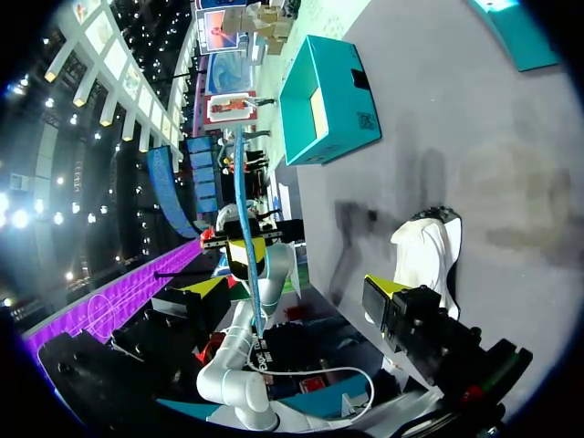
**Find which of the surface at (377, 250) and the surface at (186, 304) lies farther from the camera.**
The surface at (377, 250).

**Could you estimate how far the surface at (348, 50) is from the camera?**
Around 36.7cm.

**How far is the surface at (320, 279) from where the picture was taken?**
Around 92.6cm.

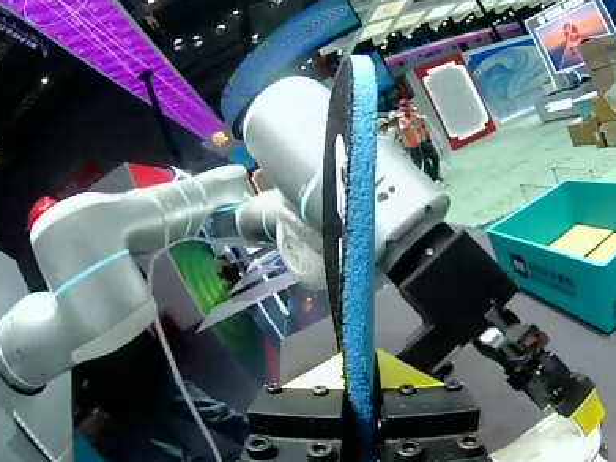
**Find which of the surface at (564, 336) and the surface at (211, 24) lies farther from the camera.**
The surface at (211, 24).

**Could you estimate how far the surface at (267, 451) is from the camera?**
Around 6.9cm.

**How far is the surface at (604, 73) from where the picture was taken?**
Around 245.5cm.

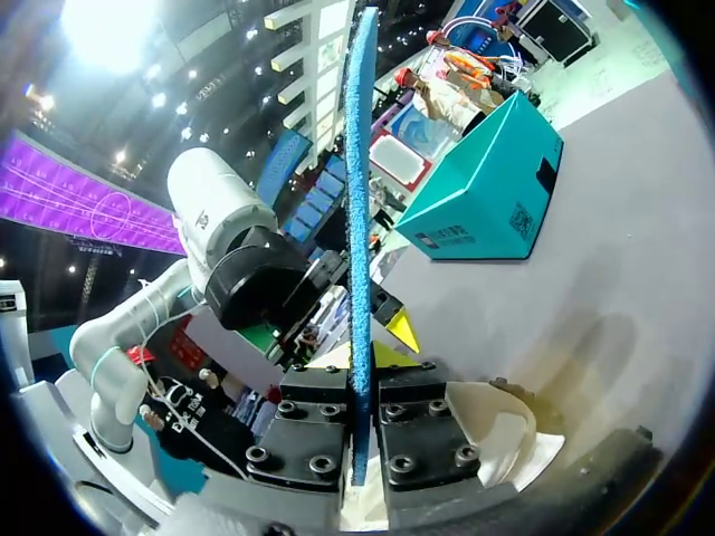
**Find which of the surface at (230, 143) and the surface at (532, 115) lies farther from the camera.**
The surface at (230, 143).

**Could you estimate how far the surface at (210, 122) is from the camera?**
Around 442.4cm.

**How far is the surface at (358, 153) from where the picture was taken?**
Around 7.1cm.

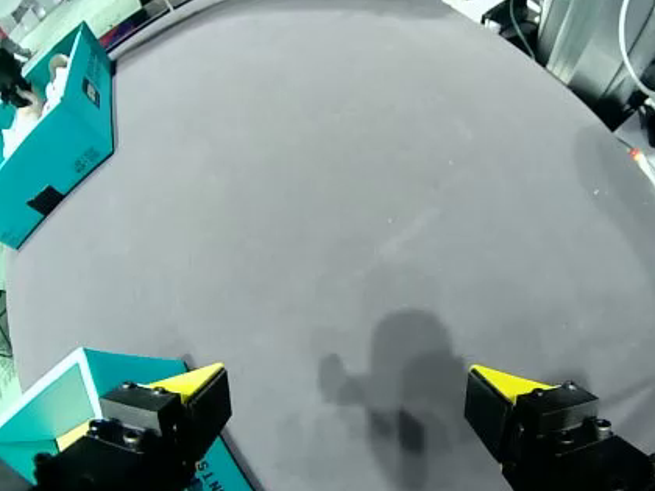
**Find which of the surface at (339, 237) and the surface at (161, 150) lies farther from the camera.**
The surface at (161, 150).

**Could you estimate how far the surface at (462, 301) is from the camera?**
Around 28.4cm.

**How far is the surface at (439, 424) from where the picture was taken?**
Around 25.0cm.

